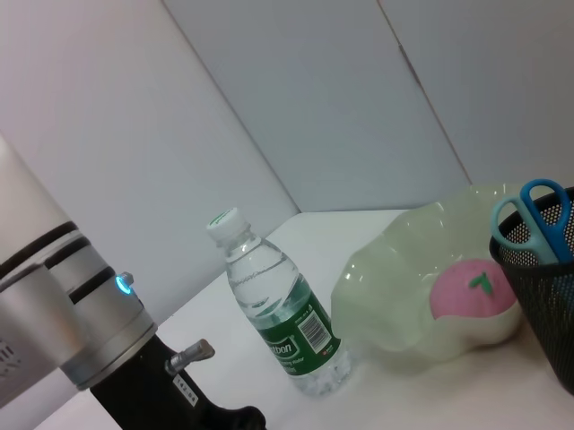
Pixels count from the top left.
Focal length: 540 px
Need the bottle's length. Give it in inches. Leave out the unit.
7.1
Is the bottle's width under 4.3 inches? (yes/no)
yes
